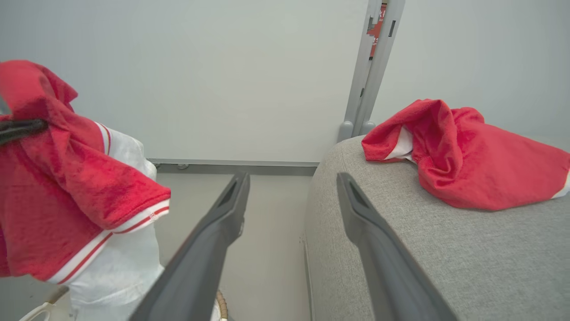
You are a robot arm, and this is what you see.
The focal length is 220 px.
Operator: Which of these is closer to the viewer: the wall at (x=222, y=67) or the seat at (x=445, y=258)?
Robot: seat
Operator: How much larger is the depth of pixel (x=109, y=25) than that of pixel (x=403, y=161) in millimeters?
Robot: 189
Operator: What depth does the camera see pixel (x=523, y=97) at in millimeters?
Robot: 617
